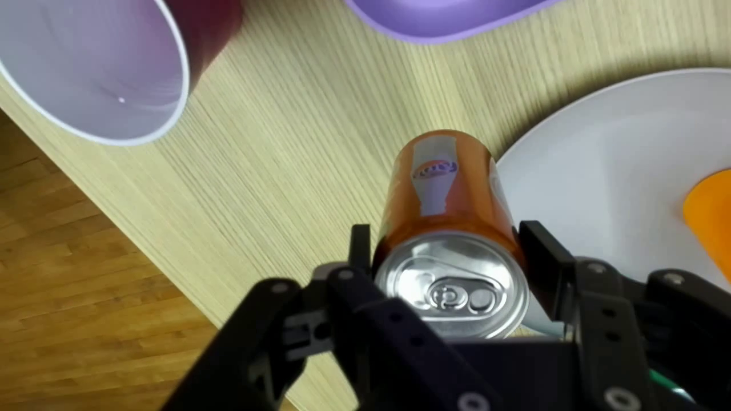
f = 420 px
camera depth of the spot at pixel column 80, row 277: 156 centimetres
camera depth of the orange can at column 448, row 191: 15 centimetres
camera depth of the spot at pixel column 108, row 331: 173 centimetres
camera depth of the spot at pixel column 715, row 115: 28 centimetres
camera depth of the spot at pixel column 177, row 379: 189 centimetres
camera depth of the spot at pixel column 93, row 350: 182 centimetres
